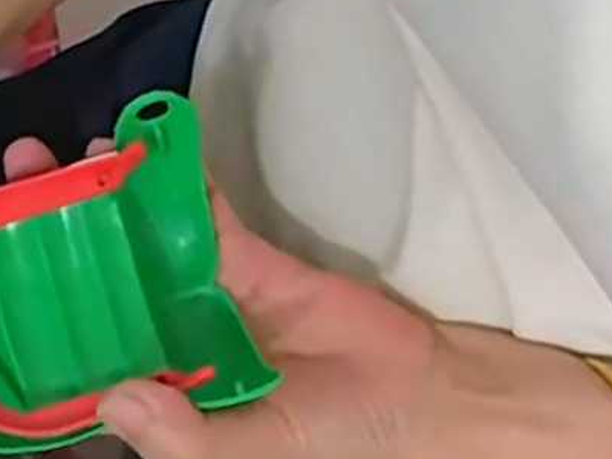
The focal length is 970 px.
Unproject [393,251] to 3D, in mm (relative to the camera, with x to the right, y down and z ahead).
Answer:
(28, 8, 347)

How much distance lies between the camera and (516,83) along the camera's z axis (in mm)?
259

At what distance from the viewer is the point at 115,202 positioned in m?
0.30

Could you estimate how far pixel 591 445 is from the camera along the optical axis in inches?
12.56

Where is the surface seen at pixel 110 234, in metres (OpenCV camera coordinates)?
(-0.061, 0.002, 0.297)

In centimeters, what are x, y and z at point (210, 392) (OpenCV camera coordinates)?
(-2.7, 4.6, 27.0)

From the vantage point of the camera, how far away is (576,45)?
0.799 ft

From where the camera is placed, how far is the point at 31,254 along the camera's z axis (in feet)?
0.96

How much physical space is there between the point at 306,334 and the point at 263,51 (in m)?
0.12

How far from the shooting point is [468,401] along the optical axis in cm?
32.2

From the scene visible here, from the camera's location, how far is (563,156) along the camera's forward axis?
0.26 metres

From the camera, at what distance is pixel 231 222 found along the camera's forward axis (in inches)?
12.87

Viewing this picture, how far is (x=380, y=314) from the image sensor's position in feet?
1.07
